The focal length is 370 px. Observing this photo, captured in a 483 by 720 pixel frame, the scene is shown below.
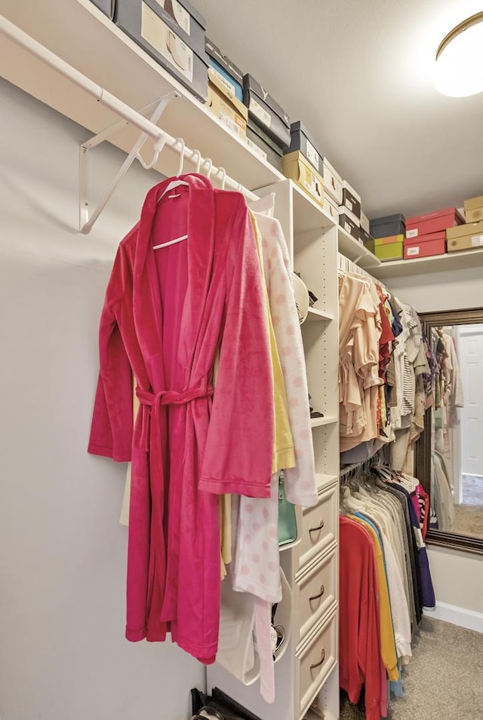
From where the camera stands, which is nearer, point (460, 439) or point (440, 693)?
point (440, 693)

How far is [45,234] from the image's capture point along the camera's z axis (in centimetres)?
97

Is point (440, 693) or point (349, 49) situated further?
point (440, 693)

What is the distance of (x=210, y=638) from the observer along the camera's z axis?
2.55 ft

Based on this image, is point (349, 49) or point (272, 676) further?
point (349, 49)

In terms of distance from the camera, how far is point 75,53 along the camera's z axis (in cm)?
80

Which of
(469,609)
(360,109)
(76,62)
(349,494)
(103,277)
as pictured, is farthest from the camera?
(469,609)

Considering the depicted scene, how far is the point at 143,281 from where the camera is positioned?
3.05ft

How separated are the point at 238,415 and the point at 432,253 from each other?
6.59ft

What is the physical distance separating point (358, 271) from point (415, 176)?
22.4 inches

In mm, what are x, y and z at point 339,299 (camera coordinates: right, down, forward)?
(435, -269, 1654)

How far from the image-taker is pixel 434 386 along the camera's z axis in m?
2.53

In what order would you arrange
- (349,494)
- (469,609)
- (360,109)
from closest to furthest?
(360,109)
(349,494)
(469,609)

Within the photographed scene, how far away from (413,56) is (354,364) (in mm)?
1117

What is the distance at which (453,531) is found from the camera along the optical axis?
247 cm

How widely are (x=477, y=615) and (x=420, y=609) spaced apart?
548 millimetres

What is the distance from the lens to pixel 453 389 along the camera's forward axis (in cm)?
247

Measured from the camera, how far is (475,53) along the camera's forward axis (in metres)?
1.18

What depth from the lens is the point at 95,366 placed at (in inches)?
42.6

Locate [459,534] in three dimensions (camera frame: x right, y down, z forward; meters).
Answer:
(1.43, 1.15, 2.44)

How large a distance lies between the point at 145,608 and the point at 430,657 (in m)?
1.99

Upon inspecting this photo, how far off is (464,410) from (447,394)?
0.45ft

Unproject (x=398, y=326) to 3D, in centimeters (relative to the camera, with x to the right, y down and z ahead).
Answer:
(81, -17, 191)
